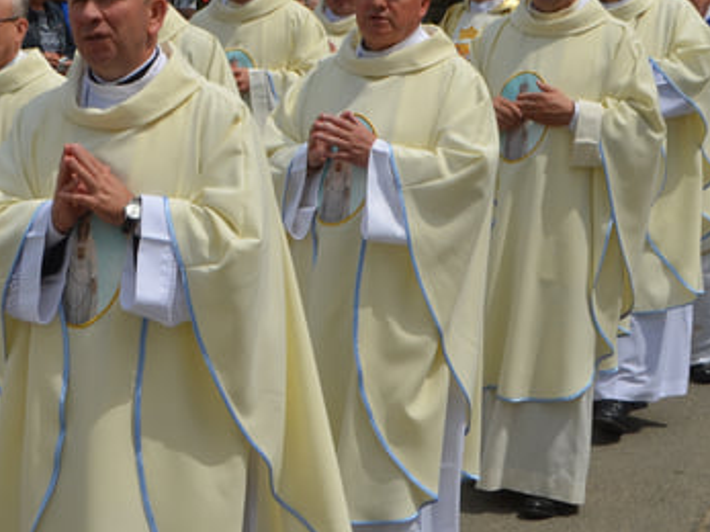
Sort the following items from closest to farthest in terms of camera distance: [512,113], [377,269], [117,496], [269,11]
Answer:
[117,496] < [377,269] < [512,113] < [269,11]

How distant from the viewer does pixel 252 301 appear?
4.00m

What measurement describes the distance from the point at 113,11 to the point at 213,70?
3531mm

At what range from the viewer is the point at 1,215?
13.3ft

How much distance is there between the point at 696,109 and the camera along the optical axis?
27.1 feet

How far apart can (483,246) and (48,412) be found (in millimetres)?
2001

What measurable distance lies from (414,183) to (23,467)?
181 cm

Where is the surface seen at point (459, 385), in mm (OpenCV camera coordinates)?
(332, 385, 5434)

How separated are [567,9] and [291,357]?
10.1ft

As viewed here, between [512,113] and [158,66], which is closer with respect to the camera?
[158,66]

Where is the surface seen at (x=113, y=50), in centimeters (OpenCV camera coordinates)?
(-59, -53, 400)

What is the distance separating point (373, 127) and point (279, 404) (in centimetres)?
156

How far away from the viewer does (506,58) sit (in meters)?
7.01

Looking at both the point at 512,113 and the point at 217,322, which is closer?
the point at 217,322

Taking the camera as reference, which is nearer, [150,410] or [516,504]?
[150,410]

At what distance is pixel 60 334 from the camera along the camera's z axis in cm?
399

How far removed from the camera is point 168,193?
4053mm

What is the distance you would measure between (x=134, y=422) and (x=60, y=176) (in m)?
0.62

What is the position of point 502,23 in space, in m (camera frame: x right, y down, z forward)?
(0.63, -1.04, 7.12)

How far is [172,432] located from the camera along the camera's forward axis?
399 centimetres

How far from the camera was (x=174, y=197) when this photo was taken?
159 inches

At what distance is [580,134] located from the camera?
672 centimetres

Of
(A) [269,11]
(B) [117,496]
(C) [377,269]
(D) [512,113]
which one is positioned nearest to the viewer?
(B) [117,496]
